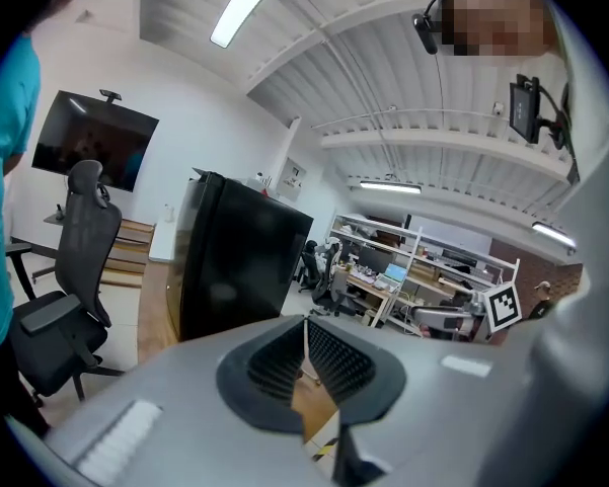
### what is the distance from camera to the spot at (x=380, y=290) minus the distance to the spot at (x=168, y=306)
about 155 centimeters

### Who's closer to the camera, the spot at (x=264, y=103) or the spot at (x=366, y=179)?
the spot at (x=264, y=103)

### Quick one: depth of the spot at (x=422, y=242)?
about 269 centimeters

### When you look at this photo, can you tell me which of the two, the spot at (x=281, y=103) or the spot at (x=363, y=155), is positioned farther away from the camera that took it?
the spot at (x=363, y=155)

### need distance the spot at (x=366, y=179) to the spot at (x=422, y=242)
about 193 centimeters

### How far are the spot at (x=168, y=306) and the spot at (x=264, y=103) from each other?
about 258 centimeters

